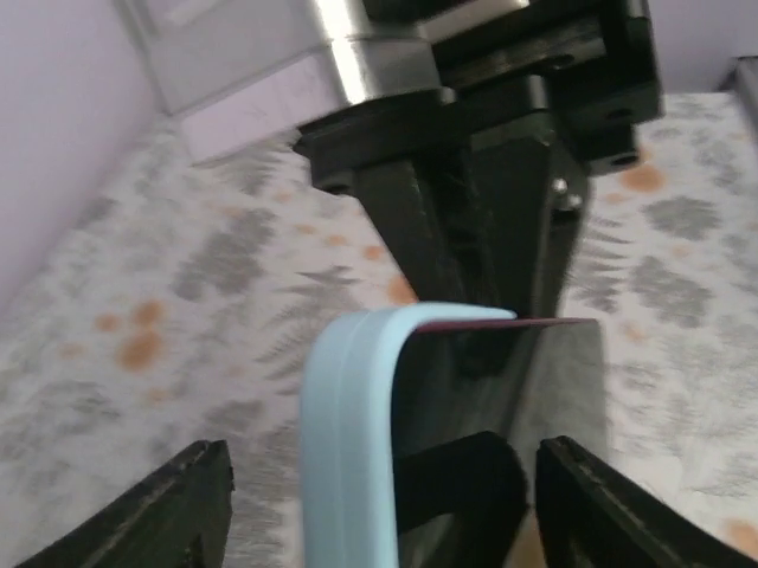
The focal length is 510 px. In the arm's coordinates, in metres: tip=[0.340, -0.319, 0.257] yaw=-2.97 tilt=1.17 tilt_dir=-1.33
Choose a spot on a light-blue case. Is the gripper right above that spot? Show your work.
Light-blue case: pixel (346, 460)
Going straight down, the gripper lands at: (381, 467)
Error right in the image ≈ 0.002 m
Error up in the image ≈ -0.013 m
Image right, in the arm's axes = (cos(yaw), sin(yaw)) = (cos(-2.97), sin(-2.97)) = (-0.985, -0.171)
Image up, in the arm's axes = (-sin(yaw), cos(yaw)) = (0.171, -0.985)
Move = error right × image right + error up × image up = 0.002 × (-0.985, -0.171) + (-0.013) × (0.171, -0.985) = (-0.004, 0.012) m
New position = tip + move = (0.340, -0.319) + (-0.004, 0.012) = (0.336, -0.307) m
Length of the move = √((-0.004)² + 0.012²) = 0.013 m
Lined up (within 0.02 m)? 0.013 < 0.02, so yes
